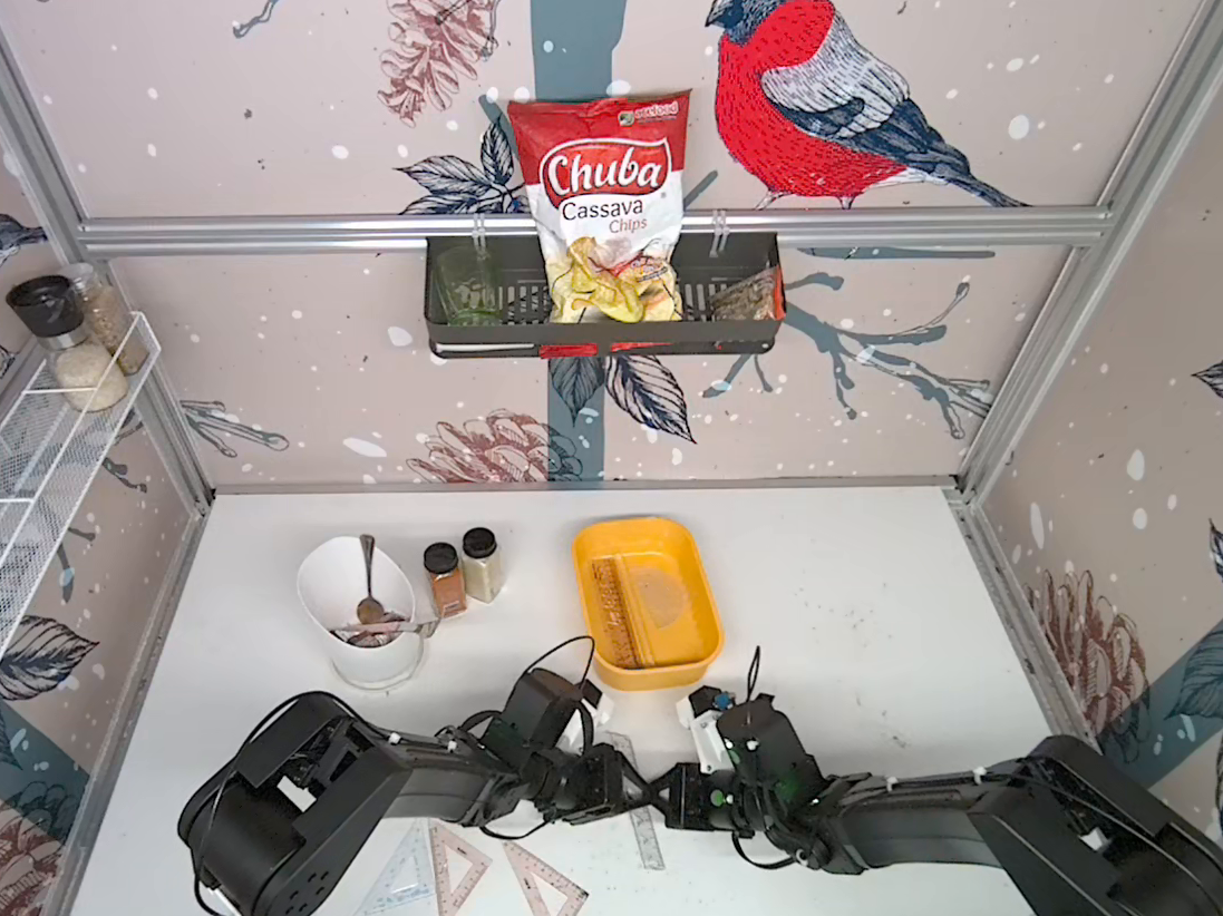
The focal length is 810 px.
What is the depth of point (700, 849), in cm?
88.0
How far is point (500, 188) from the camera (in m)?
0.952
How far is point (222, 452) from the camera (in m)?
1.230
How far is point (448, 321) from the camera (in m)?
0.920
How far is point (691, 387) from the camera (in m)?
1.171
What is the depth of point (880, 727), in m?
0.973
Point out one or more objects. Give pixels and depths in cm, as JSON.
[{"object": "pink long stencil ruler", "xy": [613, 592], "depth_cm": 109.4}, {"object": "spice jar orange powder", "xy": [449, 585], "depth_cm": 104.7}, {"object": "white bowl", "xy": [382, 655], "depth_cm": 95.4}, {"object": "glass jar on shelf", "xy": [108, 315], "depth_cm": 86.3}, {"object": "black lid jar on shelf", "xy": [51, 307], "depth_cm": 78.5}, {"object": "red Chuba chips bag", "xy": [605, 198], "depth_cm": 83.0}]
